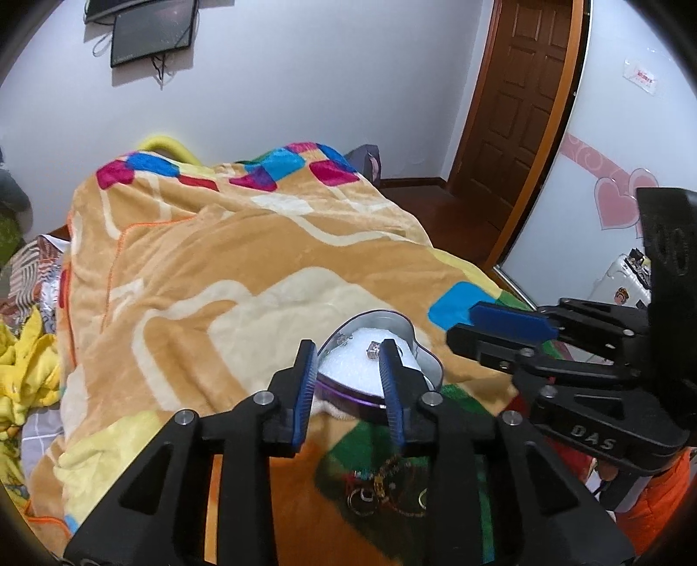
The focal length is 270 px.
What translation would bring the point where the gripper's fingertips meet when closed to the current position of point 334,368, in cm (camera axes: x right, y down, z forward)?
(-1.1, 3.2, 6.7)

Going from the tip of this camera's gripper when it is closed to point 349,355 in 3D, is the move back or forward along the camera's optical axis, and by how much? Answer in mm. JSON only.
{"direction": "forward", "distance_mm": 84}

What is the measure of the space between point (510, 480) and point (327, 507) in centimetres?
13.3

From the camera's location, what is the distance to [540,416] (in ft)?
0.24

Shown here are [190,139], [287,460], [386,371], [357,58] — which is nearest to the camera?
[386,371]

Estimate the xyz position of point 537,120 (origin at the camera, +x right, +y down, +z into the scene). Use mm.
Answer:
(1191, -1014, 1149)

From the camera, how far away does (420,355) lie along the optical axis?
0.21m

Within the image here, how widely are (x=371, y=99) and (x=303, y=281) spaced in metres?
1.51

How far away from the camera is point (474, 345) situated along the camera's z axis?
12.6 cm

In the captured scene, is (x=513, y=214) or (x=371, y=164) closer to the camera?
(x=513, y=214)

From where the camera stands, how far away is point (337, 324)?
0.855ft

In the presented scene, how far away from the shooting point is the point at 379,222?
0.56 m

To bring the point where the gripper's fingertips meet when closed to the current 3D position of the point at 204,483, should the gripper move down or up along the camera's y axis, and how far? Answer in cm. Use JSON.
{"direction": "down", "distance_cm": 2.3}

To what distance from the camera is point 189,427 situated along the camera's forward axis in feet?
0.20

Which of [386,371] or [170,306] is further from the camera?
[170,306]

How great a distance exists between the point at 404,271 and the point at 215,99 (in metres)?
1.25

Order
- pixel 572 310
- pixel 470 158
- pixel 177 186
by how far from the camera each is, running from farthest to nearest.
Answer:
1. pixel 470 158
2. pixel 177 186
3. pixel 572 310

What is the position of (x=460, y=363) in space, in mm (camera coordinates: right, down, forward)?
(105, 78, 230)

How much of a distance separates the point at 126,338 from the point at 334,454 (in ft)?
0.74

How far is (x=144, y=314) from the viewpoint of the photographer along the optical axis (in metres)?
0.21

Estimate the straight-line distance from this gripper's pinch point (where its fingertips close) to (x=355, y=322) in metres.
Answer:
0.10

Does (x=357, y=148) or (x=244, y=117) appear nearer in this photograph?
(x=244, y=117)

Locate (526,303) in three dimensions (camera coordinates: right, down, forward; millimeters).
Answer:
(854, 108, 1084)

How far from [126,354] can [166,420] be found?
0.342ft

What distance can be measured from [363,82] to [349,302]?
148.8 centimetres

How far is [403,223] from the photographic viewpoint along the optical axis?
572mm

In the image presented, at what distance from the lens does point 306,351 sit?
0.11m
